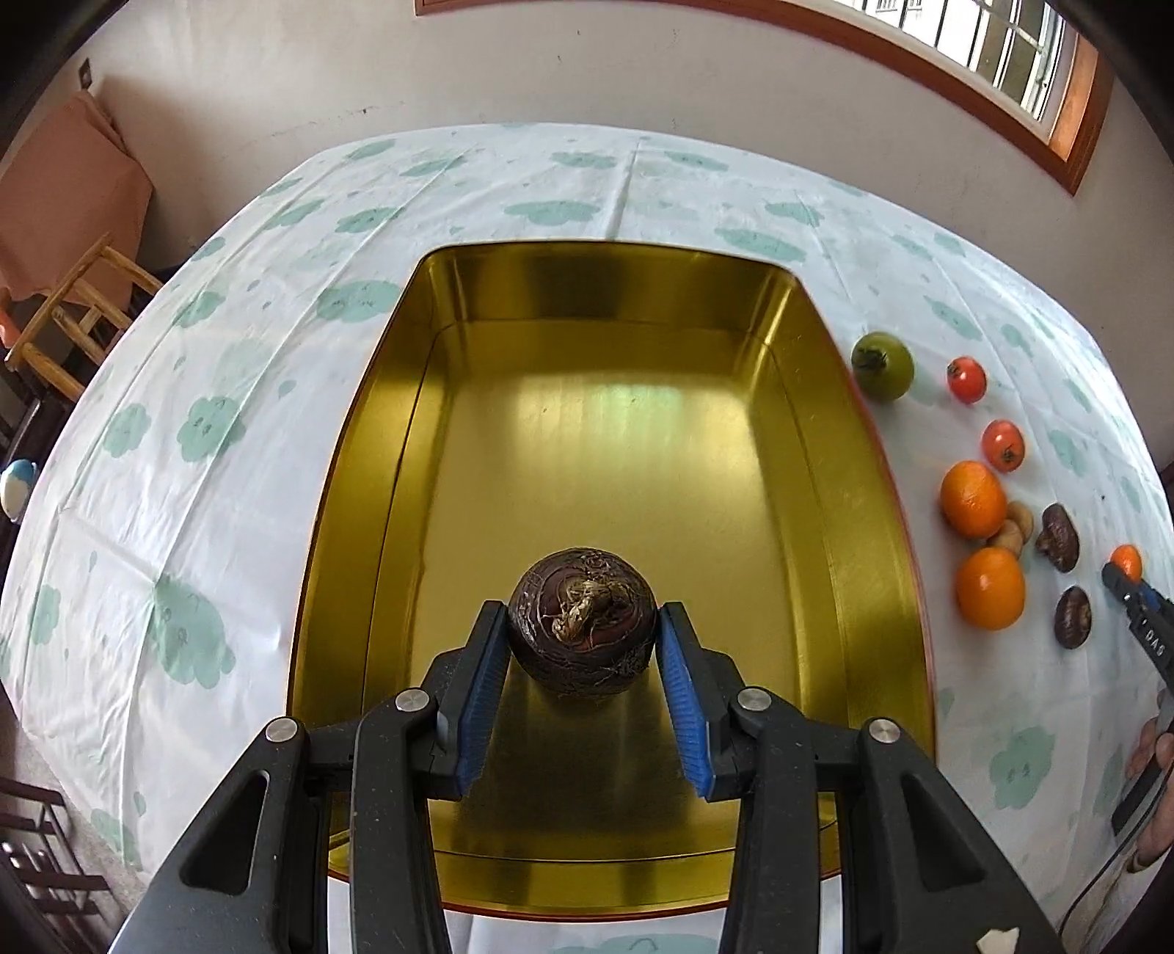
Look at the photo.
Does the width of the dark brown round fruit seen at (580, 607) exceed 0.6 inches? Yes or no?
Yes

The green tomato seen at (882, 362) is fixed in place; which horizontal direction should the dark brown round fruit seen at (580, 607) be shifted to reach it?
right

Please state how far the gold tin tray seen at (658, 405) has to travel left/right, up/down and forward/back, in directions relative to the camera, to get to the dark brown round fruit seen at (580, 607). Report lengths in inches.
left: 1.3 / down: 2.6 / back: 3.6

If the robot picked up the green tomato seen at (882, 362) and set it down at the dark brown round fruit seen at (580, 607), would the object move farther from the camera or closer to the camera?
closer

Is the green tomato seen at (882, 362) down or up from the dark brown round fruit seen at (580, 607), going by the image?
up

